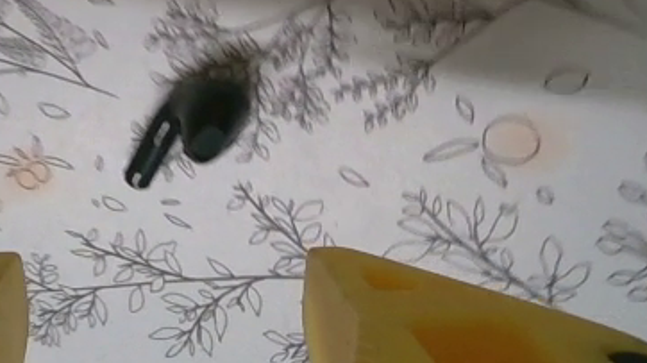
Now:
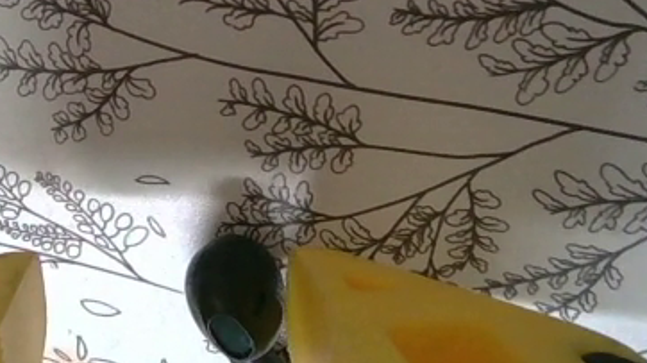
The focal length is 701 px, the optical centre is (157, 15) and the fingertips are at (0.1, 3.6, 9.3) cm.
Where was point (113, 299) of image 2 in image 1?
[64, 103]
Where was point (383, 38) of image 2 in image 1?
out of view
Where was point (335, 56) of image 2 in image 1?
out of view
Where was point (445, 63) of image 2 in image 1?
out of view
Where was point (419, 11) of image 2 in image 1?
out of view
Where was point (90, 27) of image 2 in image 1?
out of view
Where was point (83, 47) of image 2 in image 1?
out of view
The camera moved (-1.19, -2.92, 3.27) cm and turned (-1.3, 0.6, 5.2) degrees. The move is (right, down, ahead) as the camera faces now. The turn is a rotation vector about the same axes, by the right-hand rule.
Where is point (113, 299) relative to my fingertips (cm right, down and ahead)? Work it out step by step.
Same point in image 1: (64, 103)
Lens distortion: small
Corrected for the turn = (64, 103) rotated by (1.3, -0.6, -5.2) degrees = (64, 95)
Parallax in y = 95 − 299 = -204 px
Pixels from centre = 95 − 15 = 80 px
Depth = (focal length × move down − pixels from centre × move ahead) / parallax = (701 × (-2.92) − 80 × 3.27) / (-204) = (-2046.92 − 261.6) / (-204) = -2308.52 / (-204) = 11.3 cm
Right of the camera = (x − centre x) × depth / focal length = (113 − 157) × 11.3 / 701 = -0.7 cm
Down from the camera = (y − centre y) × depth / focal length = (299 − 15) × 11.3 / 701 = 4.6 cm
From the fingertips = (right, down, depth) − fingertips = (-0.7, 4.6, 11.3) − (0.1, 3.6, 9.3) = (-0.8, 1.0, 2.0) cm
Would the fingertips close on that exact spot? maybe
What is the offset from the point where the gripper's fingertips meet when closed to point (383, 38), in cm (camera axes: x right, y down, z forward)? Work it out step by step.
Same point in image 1: out of view, so can't triangulate
Depth ≈ 8.7 cm
Right of the camera = (x − centre x) × depth / focal length = (383 − 157) × 8.7 / 701 = 2.8 cm
Down from the camera = (y − centre y) × depth / focal length = (38 − 15) × 8.7 / 701 = 0.3 cm
From the fingertips = (right, down, depth) − fingertips = (2.8, 0.3, 8.7) − (0.1, 3.6, 9.3) = (2.7, -3.3, -0.6) cm
Would the fingertips close on that exact spot? no
